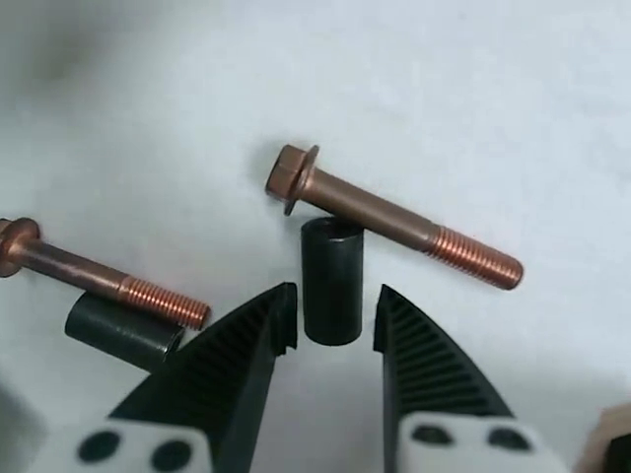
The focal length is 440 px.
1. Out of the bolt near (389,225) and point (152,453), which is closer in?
point (152,453)
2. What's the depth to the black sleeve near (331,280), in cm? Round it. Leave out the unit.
13
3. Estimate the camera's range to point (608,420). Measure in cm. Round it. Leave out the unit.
14
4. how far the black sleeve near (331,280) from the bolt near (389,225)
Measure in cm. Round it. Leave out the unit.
2
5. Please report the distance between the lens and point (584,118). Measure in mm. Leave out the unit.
111
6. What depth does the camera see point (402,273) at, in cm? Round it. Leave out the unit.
13
